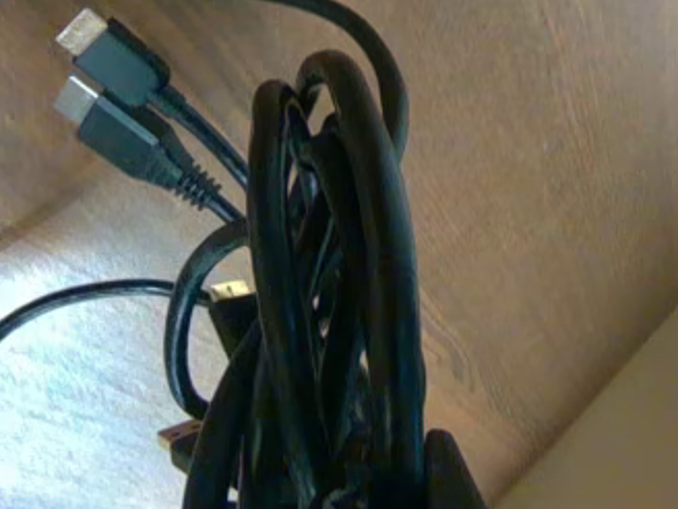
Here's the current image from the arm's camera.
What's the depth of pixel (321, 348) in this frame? approximately 10.0 cm
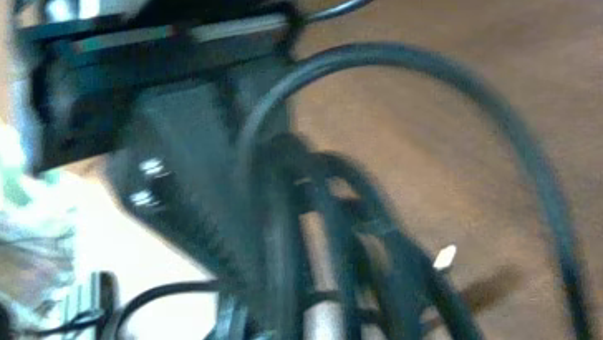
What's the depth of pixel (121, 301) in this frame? approximately 52.6 cm
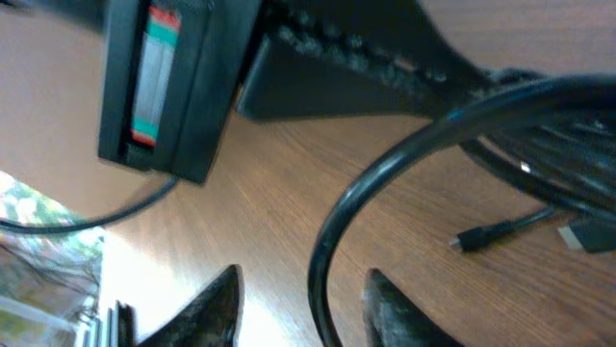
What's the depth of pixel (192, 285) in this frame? approximately 39.0 cm
